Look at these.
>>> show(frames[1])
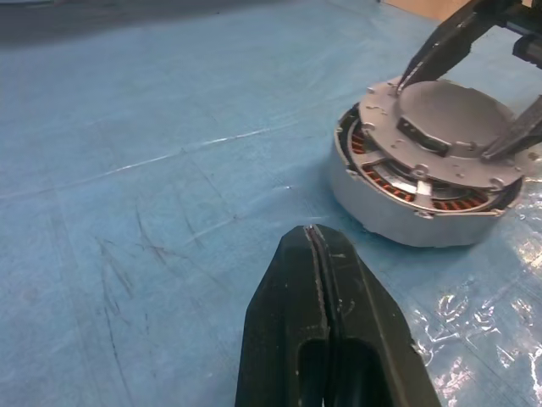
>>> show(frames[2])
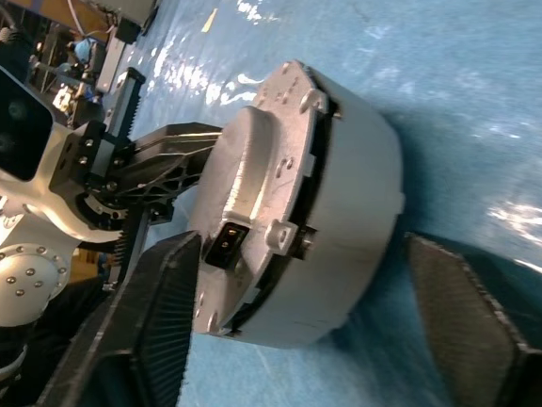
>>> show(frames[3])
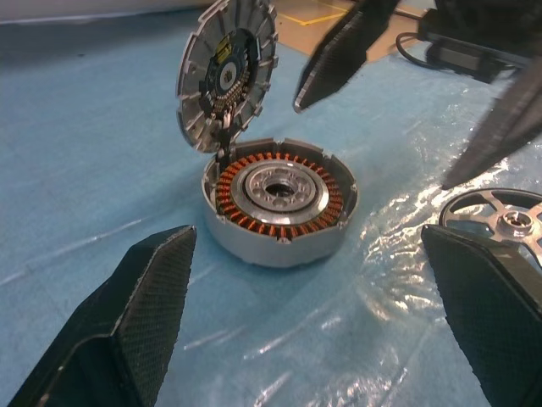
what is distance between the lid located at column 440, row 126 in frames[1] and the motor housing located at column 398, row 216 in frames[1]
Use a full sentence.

The lid located at column 440, row 126 in frames[1] and the motor housing located at column 398, row 216 in frames[1] are 5.4 centimetres apart.

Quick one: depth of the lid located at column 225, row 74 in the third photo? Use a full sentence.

The camera is separated from the lid located at column 225, row 74 in the third photo by 18.6 centimetres.

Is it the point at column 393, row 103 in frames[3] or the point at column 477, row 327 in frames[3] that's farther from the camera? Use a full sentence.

Seen from the camera, of the point at column 393, row 103 in frames[3] and the point at column 477, row 327 in frames[3] the further one is the point at column 393, row 103 in frames[3].

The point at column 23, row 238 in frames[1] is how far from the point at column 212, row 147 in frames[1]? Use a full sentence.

The estimated distance from the point at column 23, row 238 in frames[1] to the point at column 212, row 147 in frames[1] is 11.9 centimetres.

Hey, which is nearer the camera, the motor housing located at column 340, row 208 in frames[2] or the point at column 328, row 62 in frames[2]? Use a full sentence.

Between the motor housing located at column 340, row 208 in frames[2] and the point at column 328, row 62 in frames[2], the one more in the foreground is the motor housing located at column 340, row 208 in frames[2].

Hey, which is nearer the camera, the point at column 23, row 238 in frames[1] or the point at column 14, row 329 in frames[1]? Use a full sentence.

For the point at column 23, row 238 in frames[1] versus the point at column 14, row 329 in frames[1], closer to the camera is the point at column 14, row 329 in frames[1].

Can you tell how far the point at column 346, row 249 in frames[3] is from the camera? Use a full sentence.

The depth of the point at column 346, row 249 in frames[3] is 21.4 centimetres.

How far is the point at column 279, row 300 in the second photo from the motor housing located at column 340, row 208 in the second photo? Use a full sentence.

The distance separating the point at column 279, row 300 in the second photo and the motor housing located at column 340, row 208 in the second photo is roughly 2.9 centimetres.

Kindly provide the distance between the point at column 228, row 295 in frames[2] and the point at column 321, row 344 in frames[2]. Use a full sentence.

The estimated distance from the point at column 321, row 344 in frames[2] to the point at column 228, row 295 in frames[2] is 4.3 centimetres.

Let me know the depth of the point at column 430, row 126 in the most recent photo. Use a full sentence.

By my estimate, the point at column 430, row 126 in the most recent photo is 34.7 centimetres from the camera.

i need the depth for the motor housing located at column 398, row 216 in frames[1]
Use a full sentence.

Seen from the camera, the motor housing located at column 398, row 216 in frames[1] lies at a depth of 15.4 centimetres.

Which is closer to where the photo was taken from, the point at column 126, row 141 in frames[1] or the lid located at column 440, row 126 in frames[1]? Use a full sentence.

In the depth comparison of the point at column 126, row 141 in frames[1] and the lid located at column 440, row 126 in frames[1], the closer one is the lid located at column 440, row 126 in frames[1].

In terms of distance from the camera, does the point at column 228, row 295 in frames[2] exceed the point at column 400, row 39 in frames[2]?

No.

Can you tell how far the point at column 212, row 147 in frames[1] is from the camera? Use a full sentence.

The range from the camera to the point at column 212, row 147 in frames[1] is 22.6 centimetres.

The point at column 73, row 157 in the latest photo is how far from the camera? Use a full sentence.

The range from the camera to the point at column 73, row 157 in the latest photo is 25.2 centimetres.

